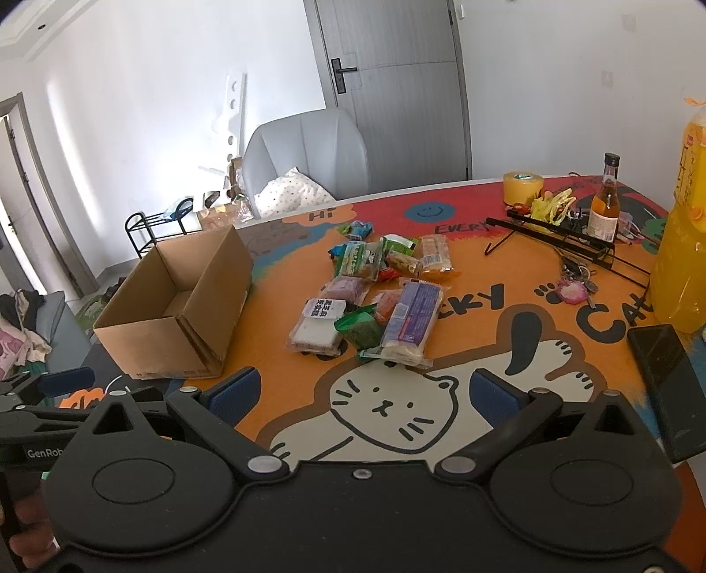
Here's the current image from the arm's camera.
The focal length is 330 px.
Question: camera to the table at <485, 308> distance pls
Report lengths in cm.
Answer: 37.5 centimetres

Question: Is the spot at <457, 419> at a shallower depth than the spot at <362, 42>? Return a boolean.
Answer: true

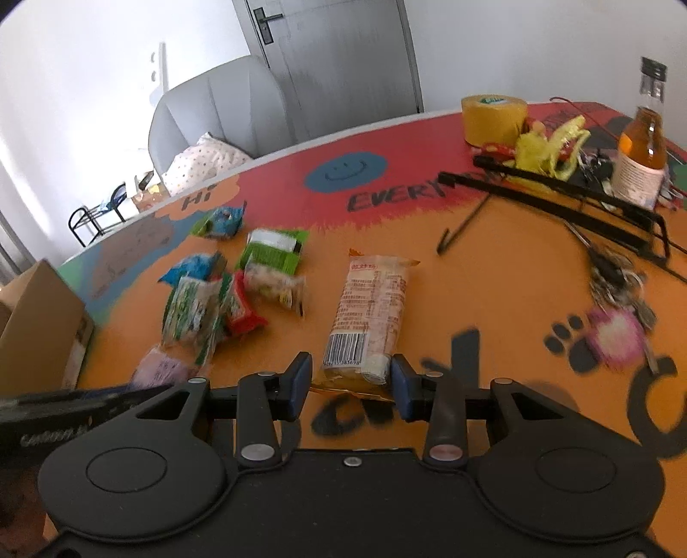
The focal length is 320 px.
Question: camera to the painted table at <494, 275> distance pls
Report lengths in cm.
Answer: 20.5 centimetres

Question: Is the spot at <329, 370> at a shallower depth than the yellow tape roll at <494, 119>? Return a boolean.
Answer: true

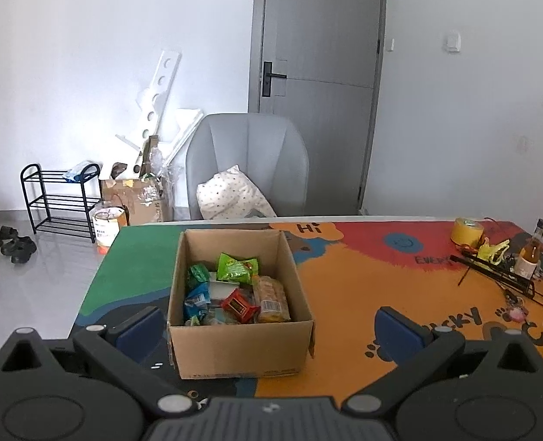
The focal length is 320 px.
Question: camera to the grey chair at <247, 164> distance pls
Report lengths in cm.
Answer: 129.5 centimetres

Question: Is the green bag at <237, 268> at a shallower depth than the red pack at <240, 305>? Return a boolean.
Answer: false

